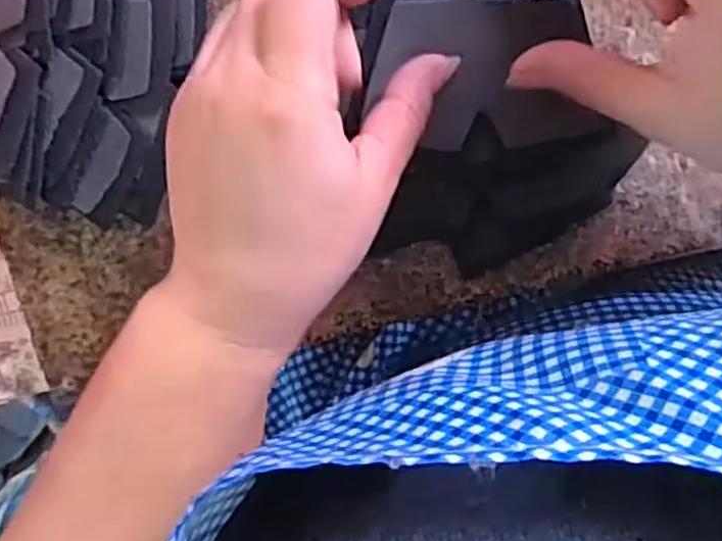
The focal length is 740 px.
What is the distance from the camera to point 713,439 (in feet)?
0.54

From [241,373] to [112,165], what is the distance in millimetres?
127

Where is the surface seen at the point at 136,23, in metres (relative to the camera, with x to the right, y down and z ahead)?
(-0.090, -0.101, 0.303)

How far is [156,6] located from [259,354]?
156 millimetres

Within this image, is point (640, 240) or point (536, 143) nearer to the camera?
point (536, 143)

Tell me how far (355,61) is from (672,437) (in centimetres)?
16.5

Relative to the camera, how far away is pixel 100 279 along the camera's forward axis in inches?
13.85

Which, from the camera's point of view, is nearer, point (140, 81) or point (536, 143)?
point (536, 143)

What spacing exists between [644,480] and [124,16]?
256 millimetres

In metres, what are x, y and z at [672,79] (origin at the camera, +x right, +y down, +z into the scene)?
(0.097, -0.060, 0.219)

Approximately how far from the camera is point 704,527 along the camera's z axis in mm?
159

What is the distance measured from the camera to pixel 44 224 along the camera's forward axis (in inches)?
13.74

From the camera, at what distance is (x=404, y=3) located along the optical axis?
0.890ft

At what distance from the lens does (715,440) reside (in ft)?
0.54

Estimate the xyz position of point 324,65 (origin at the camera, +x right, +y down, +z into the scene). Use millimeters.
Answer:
(-11, -63, 225)

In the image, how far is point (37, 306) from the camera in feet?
1.17

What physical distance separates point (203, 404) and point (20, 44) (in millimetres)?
160

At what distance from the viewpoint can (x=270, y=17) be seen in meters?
0.22

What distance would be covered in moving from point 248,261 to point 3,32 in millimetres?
148

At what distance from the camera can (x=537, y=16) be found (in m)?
0.27
